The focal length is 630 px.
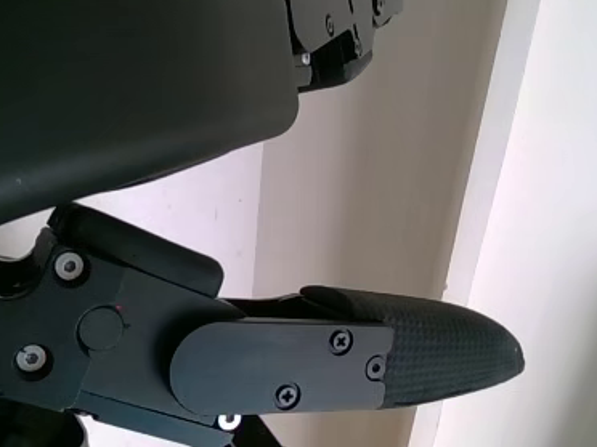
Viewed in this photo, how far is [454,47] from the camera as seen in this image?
0.655 meters

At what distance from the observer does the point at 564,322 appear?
768 mm

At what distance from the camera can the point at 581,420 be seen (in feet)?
2.723

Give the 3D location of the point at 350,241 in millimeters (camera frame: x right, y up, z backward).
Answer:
(62, -22, -777)

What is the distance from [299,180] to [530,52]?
281 mm

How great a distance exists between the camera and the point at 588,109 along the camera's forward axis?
0.666 m

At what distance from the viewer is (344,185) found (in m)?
0.753

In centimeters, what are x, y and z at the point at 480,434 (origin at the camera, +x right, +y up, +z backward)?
(24.1, -28.3, -84.6)

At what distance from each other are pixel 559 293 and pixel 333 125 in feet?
1.072

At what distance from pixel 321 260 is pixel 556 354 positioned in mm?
307

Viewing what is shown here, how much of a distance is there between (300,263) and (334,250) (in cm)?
5.1

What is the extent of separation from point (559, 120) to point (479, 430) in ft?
1.364

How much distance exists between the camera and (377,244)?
76.6cm

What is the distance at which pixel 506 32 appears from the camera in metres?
0.595

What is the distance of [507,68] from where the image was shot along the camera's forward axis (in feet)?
1.992

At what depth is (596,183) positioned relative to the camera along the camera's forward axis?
0.697m

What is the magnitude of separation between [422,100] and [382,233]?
16.2cm

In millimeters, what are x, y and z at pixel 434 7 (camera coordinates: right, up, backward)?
(132, 213, -648)
